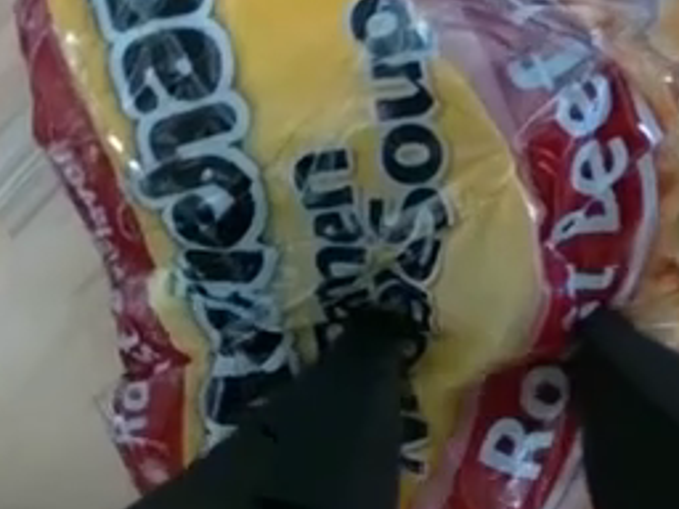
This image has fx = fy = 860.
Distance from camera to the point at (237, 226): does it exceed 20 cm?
no
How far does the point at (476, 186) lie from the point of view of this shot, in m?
0.087 m
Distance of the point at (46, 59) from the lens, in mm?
92 mm
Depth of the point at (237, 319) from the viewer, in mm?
94 mm
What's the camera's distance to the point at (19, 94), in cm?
12.4 cm
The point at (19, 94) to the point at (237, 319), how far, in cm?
5.5 cm
